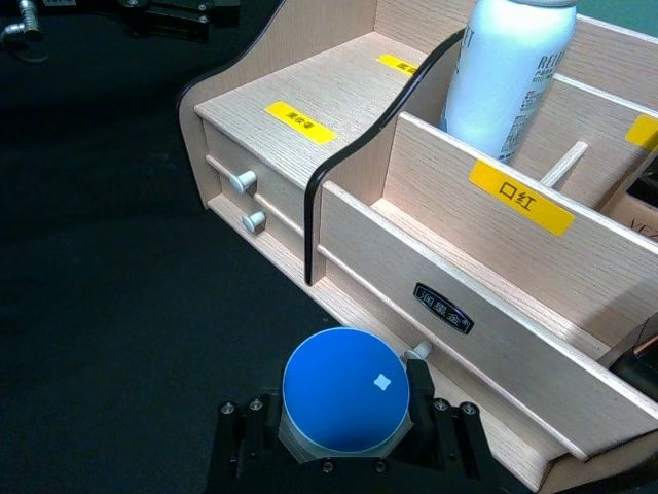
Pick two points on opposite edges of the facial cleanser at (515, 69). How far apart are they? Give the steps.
True size ≈ 4.3 cm
Endpoints: (462, 43), (548, 86)
Apparent size = √((548 − 462)² + (86 − 43)²) = 96 px
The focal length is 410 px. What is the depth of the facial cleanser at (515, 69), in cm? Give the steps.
Distance = focal length × true size / apparent size = 410 × 4.3 / 96 = 18.4 cm
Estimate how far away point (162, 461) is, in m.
0.20
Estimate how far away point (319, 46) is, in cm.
29.5
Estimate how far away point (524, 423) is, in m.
0.19
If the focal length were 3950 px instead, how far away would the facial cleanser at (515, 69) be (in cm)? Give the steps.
Distance = focal length × true size / apparent size = 3950 × 4.3 / 96 = 176.9 cm
